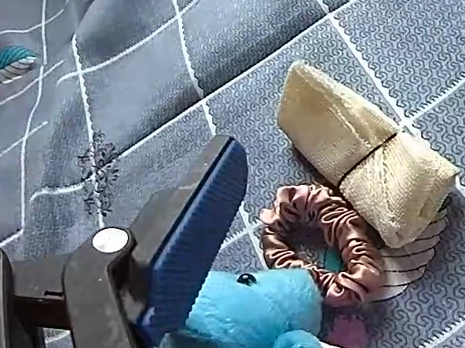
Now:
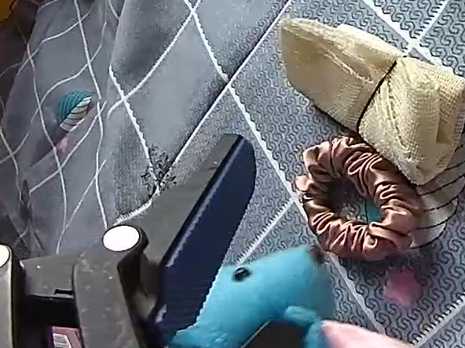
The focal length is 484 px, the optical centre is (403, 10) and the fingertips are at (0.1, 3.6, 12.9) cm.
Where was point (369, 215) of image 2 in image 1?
[329, 264]
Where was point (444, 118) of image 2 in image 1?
[431, 195]
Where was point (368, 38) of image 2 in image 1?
[368, 104]
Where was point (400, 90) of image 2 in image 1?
[397, 160]
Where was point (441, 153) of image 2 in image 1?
[418, 224]
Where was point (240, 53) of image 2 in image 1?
[221, 74]
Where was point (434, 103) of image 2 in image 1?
[430, 180]
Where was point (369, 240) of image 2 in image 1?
[335, 287]
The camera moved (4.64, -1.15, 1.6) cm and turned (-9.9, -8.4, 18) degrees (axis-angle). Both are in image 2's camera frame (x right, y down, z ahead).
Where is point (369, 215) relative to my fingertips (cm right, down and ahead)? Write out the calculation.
In image 1: (329, 264)
Lens distortion: large, but it has little effect on this depth
Without the rotation = (329, 264) rotated by (9.9, 8.4, -18) degrees = (466, 165)
Shift in x = 466 - 369 = 97 px
Pixels from centre = 466 - 403 = 63 px
Depth = (focal length * move right - pixels from centre * move ahead) / shift = (484 * 4.64 - 63 * 1.6) / 97 = (2245.76 - 100.8) / 97 = 2144.96 / 97 = 22.1 cm
Right of the camera ~ -1.7 cm
Down from the camera ~ 10.1 cm
Offset = (right, down, depth) - fingertips = (-1.7, 10.1, 22.1) - (0.1, 3.6, 12.9) = (-1.8, 6.5, 9.2) cm
Between the fingers? no
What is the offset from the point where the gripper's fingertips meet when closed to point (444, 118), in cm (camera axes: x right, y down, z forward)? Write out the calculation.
In image 1: (431, 195)
Lens distortion: large, but it has little effect on this depth
Without the rotation = (431, 195) rotated by (9.9, 8.4, -18) degrees = (542, 81)
Shift in x = 542 - 444 = 98 px
Pixels from centre = 542 - 403 = 139 px
Depth = (focal length * move right - pixels from centre * move ahead) / shift = (484 * 4.64 - 139 * 1.6) / 98 = (2245.76 - 222.4) / 98 = 2023.36 / 98 = 20.6 cm
Right of the camera = (x - centre x) * depth / focal length = (444 - 403) * 20.6 / 484 = 1.7 cm
Down from the camera = (y - centre y) * depth / focal length = (118 - 10) * 20.6 / 484 = 4.6 cm
Offset = (right, down, depth) - fingertips = (1.7, 4.6, 20.6) - (0.1, 3.6, 12.9) = (1.6, 1.0, 7.7) cm
Between the fingers? no
